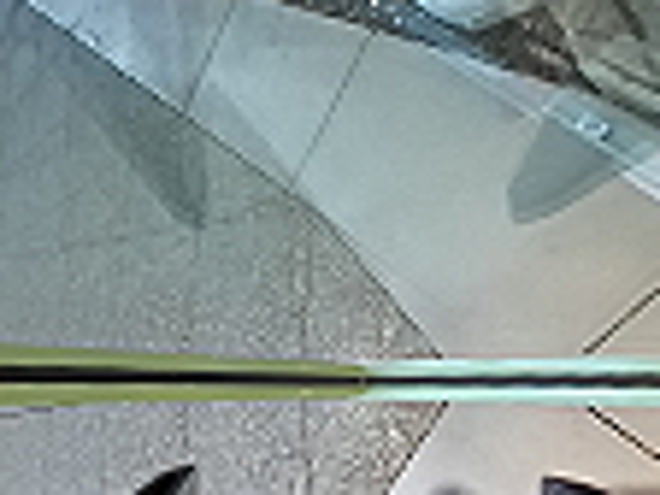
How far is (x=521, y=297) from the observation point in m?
1.081

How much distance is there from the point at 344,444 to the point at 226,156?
2.519 feet

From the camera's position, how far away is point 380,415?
4.560 ft

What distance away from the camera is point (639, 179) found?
1.114 meters

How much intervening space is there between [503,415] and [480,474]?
146 mm

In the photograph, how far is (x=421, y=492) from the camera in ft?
4.242

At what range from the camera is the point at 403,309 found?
987 millimetres

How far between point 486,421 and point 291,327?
1.640ft

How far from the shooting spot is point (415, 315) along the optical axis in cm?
97.3

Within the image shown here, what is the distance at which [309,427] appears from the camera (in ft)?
3.679

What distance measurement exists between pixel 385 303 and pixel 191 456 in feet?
2.129

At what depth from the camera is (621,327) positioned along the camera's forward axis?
1.084 metres

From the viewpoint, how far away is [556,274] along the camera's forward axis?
1.184 meters

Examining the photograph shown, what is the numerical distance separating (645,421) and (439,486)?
18.60 inches

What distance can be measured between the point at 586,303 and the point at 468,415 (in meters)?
0.364

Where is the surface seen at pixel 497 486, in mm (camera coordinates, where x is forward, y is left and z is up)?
(1188, -366, -524)

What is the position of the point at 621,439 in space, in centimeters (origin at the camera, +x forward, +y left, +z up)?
(105.2, -55.6, -36.8)

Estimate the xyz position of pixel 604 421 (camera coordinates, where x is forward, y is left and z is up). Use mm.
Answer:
(1082, -538, -344)
